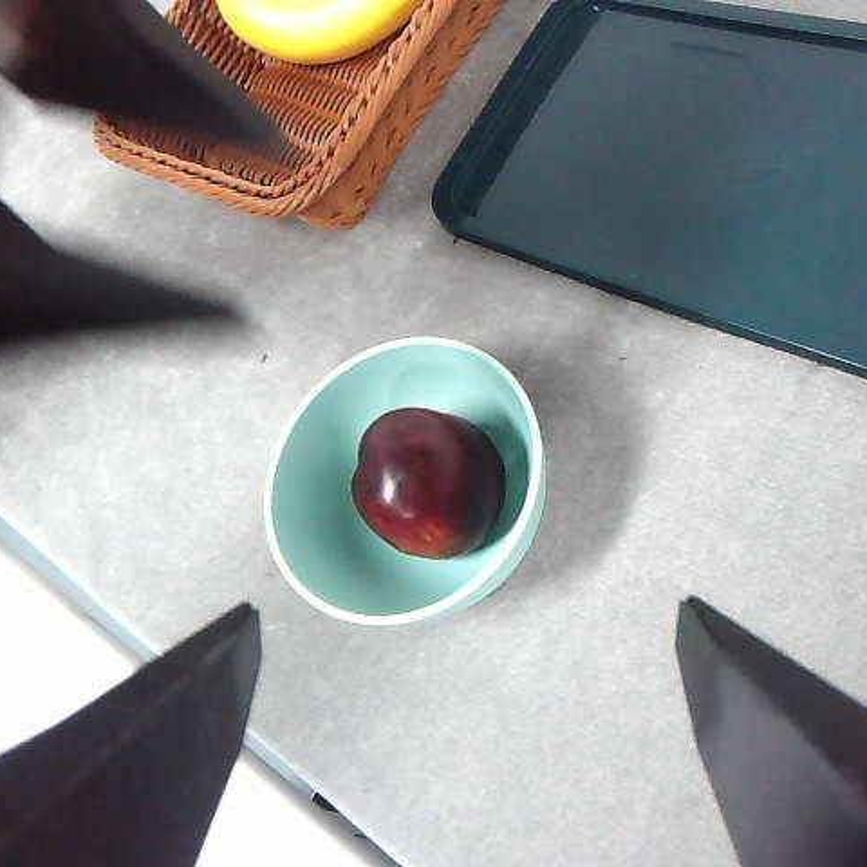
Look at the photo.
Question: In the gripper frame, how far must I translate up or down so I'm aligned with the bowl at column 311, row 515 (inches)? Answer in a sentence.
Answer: In the gripper frame, the vertical correction needed to align with the bowl at column 311, row 515 is 3.5 in down.

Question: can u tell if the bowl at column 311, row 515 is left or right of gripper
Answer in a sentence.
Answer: The bowl at column 311, row 515 is positioned to the gripper's left.

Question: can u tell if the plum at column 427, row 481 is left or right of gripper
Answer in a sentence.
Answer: The plum at column 427, row 481 is positioned to the gripper's left.

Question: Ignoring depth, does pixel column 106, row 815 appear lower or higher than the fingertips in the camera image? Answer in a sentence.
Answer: Pixel column 106, row 815 is lower in the camera image.

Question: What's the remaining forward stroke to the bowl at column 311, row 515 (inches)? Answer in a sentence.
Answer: The along-axis distance from the fingertips to the bowl at column 311, row 515 works out to 8.3 in.

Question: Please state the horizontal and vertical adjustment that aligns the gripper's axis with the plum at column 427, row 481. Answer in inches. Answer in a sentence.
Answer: To center the plum at column 427, row 481 on the tool axis, the gripper moves 0.6 in left and 2.4 in down.

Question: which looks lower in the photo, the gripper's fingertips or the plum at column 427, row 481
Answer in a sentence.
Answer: The gripper's fingertips are lower in the photo.

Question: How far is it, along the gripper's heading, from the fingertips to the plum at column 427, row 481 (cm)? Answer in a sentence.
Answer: Along the gripper's pointing direction, the plum at column 427, row 481 lies ahead of the fingertips by 18.2 cm.

